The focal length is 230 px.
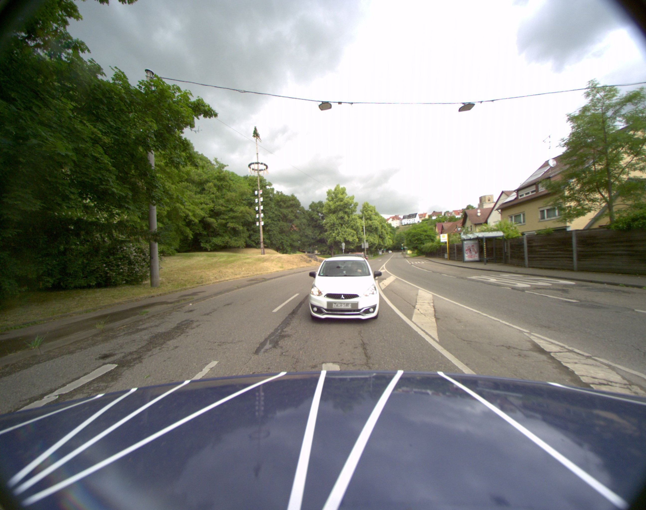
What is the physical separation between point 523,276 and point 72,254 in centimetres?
1888

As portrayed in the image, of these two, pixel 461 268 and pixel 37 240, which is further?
pixel 461 268

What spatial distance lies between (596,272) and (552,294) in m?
5.29

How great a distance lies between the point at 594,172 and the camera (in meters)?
11.3

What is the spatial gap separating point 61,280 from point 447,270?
21202mm

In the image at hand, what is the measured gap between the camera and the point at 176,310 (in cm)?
706

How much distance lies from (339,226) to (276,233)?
13.6 metres

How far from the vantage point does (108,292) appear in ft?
30.9

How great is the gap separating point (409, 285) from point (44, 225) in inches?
517

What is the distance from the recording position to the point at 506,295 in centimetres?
835

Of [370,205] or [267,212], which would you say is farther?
[370,205]

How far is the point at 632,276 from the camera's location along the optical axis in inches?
359

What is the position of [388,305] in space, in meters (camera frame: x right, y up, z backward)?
(2.03, -1.52, -7.19)

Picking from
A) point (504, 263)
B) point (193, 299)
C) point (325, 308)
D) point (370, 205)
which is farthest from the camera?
point (370, 205)

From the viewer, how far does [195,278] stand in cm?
1345

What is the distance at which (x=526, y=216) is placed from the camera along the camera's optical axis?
26.6m

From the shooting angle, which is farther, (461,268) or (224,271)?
(461,268)

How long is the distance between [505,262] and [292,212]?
52.7 m

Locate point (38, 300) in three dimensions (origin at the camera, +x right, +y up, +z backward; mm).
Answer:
(-10118, -1531, -8020)

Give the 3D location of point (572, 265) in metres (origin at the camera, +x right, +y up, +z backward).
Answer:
(12.56, -0.42, -11.47)

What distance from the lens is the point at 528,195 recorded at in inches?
1042

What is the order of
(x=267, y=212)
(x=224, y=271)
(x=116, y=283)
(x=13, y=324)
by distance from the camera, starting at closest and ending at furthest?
(x=13, y=324)
(x=116, y=283)
(x=224, y=271)
(x=267, y=212)

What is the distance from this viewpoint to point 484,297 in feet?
26.2
